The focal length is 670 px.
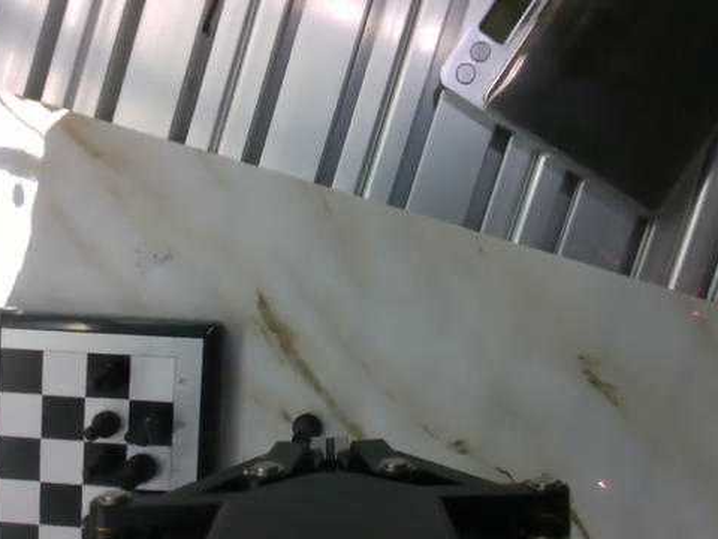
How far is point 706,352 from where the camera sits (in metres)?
0.34

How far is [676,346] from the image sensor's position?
1.122 feet

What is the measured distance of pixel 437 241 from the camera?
34.4cm

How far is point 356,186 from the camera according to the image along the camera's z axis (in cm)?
34.8

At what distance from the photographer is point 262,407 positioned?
1.154 feet

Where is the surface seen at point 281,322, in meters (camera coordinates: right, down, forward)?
(-0.040, 0.028, 0.349)

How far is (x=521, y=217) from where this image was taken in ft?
1.13

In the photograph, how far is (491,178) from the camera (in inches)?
13.67

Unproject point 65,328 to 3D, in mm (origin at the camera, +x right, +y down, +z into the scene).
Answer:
(-148, 30, 339)

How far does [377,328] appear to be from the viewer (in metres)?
0.35

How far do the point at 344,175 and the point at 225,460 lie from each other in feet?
0.53

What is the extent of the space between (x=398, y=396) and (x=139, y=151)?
18.4 cm

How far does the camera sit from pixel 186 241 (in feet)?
1.15

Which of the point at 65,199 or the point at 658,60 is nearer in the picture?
the point at 658,60

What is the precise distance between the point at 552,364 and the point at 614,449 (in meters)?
0.05

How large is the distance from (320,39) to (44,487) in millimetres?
268

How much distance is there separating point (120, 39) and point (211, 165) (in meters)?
0.08

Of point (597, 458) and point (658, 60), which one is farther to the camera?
point (597, 458)

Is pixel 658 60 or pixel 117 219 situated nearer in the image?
pixel 658 60

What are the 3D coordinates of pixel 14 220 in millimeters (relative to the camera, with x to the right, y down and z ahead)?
(-182, -26, 353)
